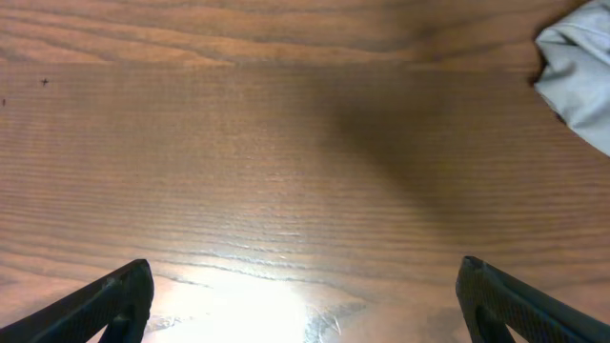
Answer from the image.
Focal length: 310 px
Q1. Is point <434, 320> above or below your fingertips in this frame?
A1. below

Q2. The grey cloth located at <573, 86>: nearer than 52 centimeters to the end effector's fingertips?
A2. yes

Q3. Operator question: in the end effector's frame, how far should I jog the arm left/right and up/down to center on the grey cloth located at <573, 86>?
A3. 18.8 centimeters right, 3.6 centimeters up

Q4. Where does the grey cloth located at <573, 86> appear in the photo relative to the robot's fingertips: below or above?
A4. above

